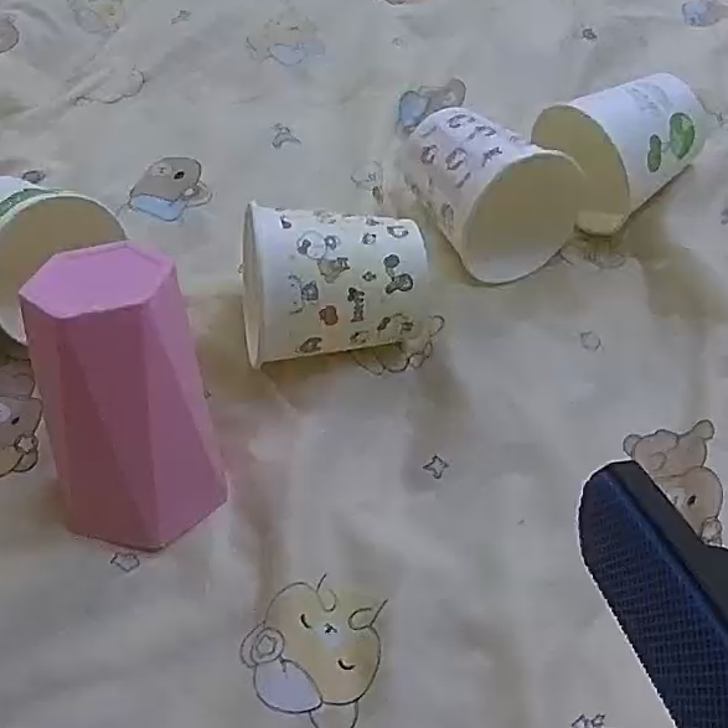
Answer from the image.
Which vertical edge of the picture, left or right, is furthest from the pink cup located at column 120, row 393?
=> right
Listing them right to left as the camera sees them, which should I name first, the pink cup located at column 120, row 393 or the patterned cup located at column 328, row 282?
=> the patterned cup
